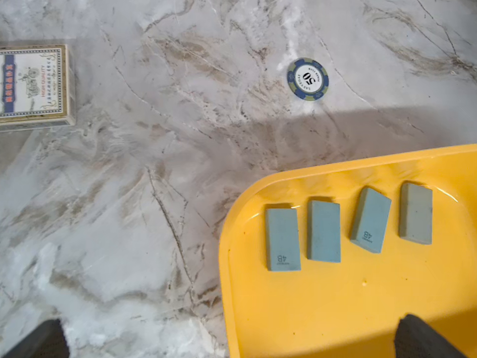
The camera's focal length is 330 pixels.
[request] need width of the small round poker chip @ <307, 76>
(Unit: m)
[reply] Probably around 0.039 m.
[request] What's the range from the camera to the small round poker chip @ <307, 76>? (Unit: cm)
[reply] The camera is 31.0 cm from the small round poker chip @ <307, 76>.
